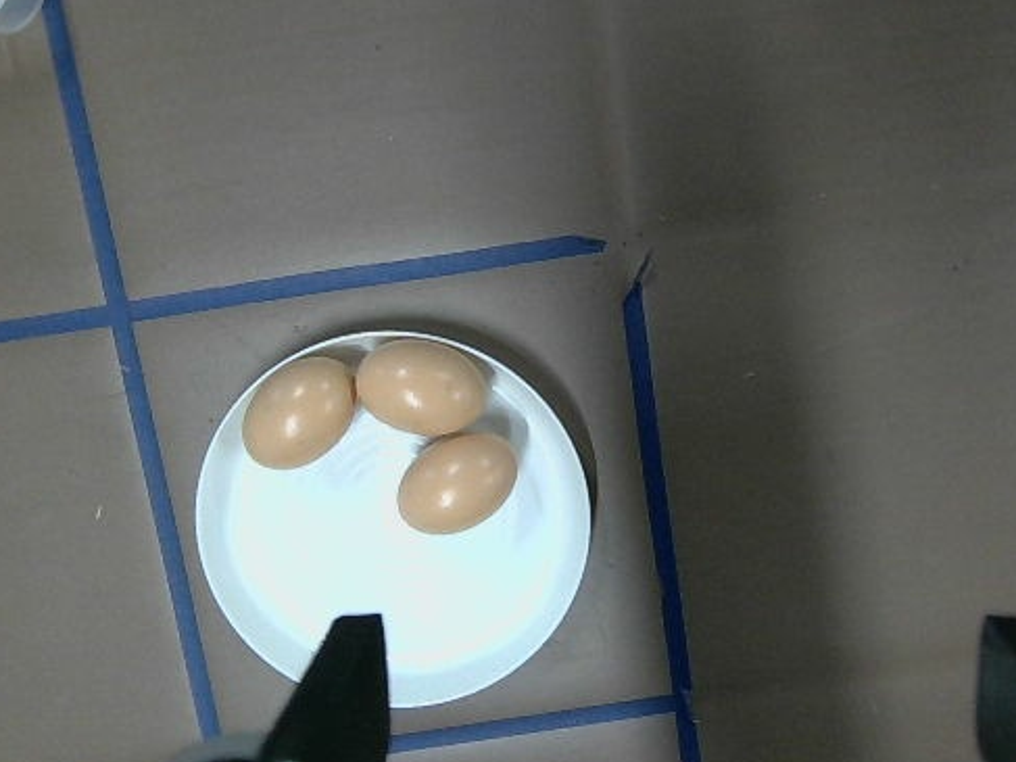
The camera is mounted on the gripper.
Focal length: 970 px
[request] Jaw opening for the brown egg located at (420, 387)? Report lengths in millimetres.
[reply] 41 millimetres
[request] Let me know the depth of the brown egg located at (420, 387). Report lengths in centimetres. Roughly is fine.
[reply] 42 centimetres
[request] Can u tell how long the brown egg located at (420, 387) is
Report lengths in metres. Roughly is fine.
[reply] 0.06 metres
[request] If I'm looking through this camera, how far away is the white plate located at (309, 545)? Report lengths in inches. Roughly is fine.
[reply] 18 inches
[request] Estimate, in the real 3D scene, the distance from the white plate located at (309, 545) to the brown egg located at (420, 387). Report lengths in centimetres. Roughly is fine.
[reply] 11 centimetres
